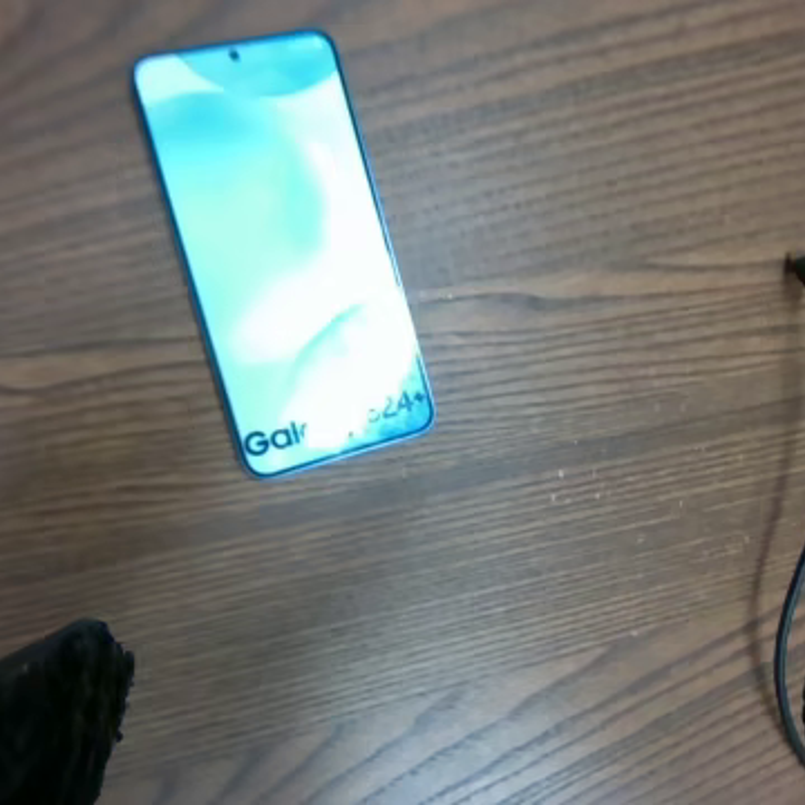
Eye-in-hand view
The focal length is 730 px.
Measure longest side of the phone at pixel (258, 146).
About 15.8 centimetres.

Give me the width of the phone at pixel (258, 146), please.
About 7.4 centimetres.

